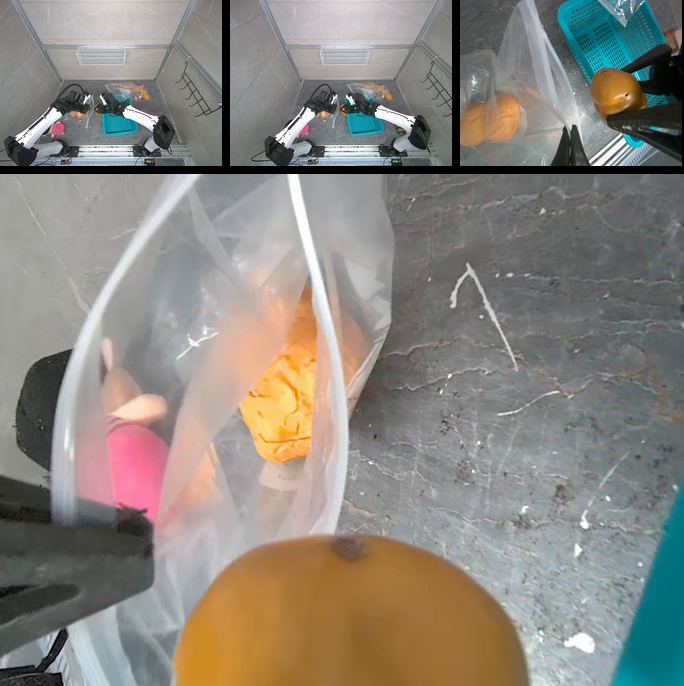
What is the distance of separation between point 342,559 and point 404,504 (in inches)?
8.68

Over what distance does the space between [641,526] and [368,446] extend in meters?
0.15

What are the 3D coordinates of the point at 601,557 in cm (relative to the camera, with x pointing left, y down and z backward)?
(-11.8, 5.4, -22.6)

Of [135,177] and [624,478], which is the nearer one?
[624,478]

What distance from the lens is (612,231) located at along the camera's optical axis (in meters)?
0.24

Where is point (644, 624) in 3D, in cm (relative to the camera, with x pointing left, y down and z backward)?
(-7.6, 4.6, -12.5)

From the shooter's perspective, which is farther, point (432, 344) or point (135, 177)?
point (135, 177)

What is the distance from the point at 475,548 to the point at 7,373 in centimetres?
51.7

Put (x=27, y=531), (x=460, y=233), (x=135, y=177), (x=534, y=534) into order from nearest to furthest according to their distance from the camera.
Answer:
(x=27, y=531) → (x=534, y=534) → (x=460, y=233) → (x=135, y=177)

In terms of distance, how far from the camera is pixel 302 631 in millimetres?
70

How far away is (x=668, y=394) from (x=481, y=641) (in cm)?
19.4

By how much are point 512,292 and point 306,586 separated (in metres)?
0.23

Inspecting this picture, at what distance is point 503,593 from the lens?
9.91 inches

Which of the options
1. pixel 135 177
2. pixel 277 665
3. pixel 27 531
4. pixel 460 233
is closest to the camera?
pixel 277 665

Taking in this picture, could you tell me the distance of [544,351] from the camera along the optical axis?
255 millimetres

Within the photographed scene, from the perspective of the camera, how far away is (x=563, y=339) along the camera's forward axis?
0.25 metres

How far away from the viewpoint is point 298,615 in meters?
0.07

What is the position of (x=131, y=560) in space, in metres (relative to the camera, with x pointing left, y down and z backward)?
(0.047, 0.028, -0.117)

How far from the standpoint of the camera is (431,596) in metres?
0.07

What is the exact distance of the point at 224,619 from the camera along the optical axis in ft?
0.24

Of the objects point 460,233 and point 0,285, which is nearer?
point 460,233

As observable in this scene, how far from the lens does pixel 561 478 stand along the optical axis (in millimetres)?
241

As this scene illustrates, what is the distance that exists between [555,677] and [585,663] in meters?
0.02
